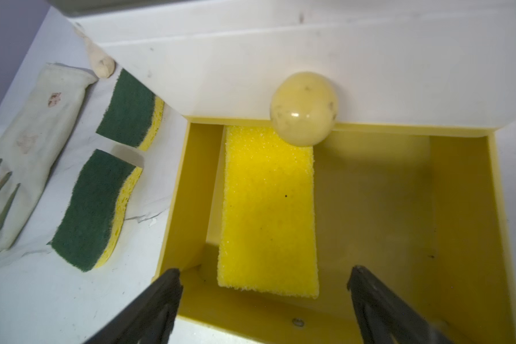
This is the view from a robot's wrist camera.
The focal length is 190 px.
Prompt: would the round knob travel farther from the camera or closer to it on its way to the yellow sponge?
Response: farther

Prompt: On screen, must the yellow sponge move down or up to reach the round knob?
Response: up

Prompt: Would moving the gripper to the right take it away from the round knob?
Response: no

